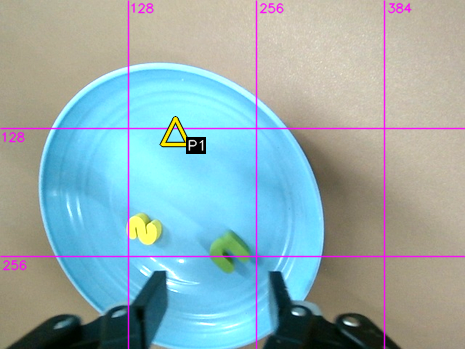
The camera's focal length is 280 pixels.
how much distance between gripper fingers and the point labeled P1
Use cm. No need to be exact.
10
